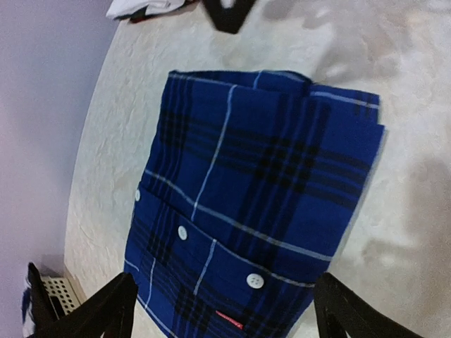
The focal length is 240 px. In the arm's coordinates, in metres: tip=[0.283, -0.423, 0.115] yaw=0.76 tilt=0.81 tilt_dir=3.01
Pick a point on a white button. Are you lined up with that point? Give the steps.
White button: pixel (254, 279)
Spot straight below the gripper: (281, 258)
Gap right in the picture ≈ -0.019 m
Gap up in the picture ≈ -0.017 m
Picture right, in the arm's axes = (cos(yaw), sin(yaw)) = (cos(0.76), sin(0.76)) = (0.725, 0.689)
Picture up, in the arm's axes = (-sin(yaw), cos(yaw)) = (-0.689, 0.725)
Move = gap right × picture right + gap up × picture up = -0.019 × (0.725, 0.689) + (-0.017) × (-0.689, 0.725) = (-0.002, -0.025) m
Target = tip + move = (0.283, -0.423) + (-0.002, -0.025) = (0.281, -0.448) m
Distance to move = √((-0.002)² + (-0.025)²) = 0.025 m
Lined up (within 0.02 m)? 0.025 ≥ 0.02, so no
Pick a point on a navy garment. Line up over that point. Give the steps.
Navy garment: pixel (262, 158)
Spot straight below the gripper: (281, 258)
Gap right in the picture ≈ -0.015 m
Gap up in the picture ≈ 0.070 m
Picture right, in the arm's axes = (cos(yaw), sin(yaw)) = (cos(0.76), sin(0.76)) = (0.725, 0.689)
Picture up, in the arm's axes = (-sin(yaw), cos(yaw)) = (-0.689, 0.725)
Move = gap right × picture right + gap up × picture up = -0.015 × (0.725, 0.689) + 0.070 × (-0.689, 0.725) = (-0.059, 0.040) m
Target = tip + move = (0.283, -0.423) + (-0.059, 0.040) = (0.224, -0.383) m
Distance to move = √((-0.059)² + 0.040²) = 0.071 m
Lined up already (within 0.02 m)? 0.071 ≥ 0.02, so no
